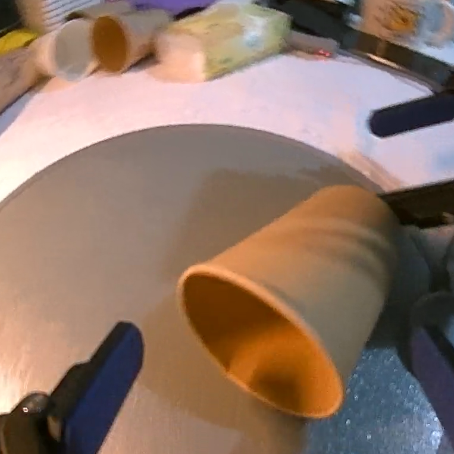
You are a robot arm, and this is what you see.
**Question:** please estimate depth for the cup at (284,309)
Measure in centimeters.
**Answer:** 9.7 cm

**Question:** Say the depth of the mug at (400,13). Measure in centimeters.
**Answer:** 38.8 cm

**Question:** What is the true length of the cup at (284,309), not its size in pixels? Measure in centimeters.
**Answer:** 8.4 cm

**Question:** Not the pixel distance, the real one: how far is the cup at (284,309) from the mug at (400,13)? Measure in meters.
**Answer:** 0.449 m

